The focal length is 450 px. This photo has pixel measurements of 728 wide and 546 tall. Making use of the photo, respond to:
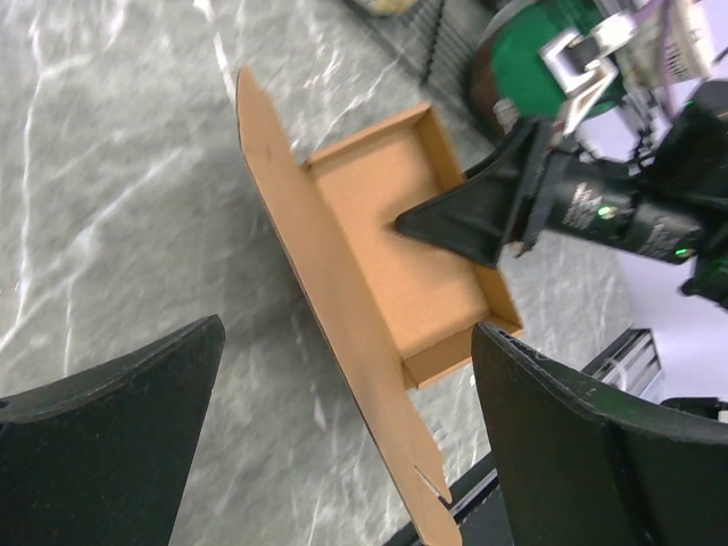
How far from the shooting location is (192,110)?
0.950 ft

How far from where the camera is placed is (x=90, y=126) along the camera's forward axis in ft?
0.819

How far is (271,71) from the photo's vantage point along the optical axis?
33.4 cm

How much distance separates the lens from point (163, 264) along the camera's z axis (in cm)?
26.4

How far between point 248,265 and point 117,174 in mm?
94

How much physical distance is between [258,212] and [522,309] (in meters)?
0.331

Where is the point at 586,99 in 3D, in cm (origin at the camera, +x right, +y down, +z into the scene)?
(14.9, -11.7, 29.3)

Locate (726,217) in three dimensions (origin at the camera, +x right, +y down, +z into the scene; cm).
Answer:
(23.8, -3.8, 28.8)

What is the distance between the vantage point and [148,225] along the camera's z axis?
26.2cm

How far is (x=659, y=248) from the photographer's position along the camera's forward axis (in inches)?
11.99

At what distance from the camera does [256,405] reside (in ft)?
0.946

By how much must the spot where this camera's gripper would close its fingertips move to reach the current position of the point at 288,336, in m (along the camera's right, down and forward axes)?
(-0.046, 0.024, 0.161)

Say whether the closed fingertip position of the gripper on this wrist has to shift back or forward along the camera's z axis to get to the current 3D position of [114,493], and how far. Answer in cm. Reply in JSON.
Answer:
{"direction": "back", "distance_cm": 6.3}

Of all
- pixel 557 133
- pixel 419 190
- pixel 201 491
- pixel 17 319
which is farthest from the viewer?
pixel 419 190

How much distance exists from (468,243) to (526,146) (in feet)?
0.242

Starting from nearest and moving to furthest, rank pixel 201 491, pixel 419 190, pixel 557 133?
pixel 201 491, pixel 557 133, pixel 419 190

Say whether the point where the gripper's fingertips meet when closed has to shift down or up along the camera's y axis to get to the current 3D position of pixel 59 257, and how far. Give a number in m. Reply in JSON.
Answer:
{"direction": "up", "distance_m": 0.027}

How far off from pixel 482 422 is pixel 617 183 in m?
0.249

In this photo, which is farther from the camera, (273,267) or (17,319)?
(273,267)

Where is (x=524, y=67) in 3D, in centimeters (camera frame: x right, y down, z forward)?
(15.7, -20.1, 42.6)

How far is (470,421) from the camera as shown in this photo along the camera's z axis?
0.419 meters

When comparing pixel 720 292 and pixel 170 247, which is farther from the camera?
pixel 720 292

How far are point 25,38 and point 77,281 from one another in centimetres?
13.3

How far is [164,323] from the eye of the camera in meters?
0.260

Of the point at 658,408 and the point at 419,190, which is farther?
the point at 419,190

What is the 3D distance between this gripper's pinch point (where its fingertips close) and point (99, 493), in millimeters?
83

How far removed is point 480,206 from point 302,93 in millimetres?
168
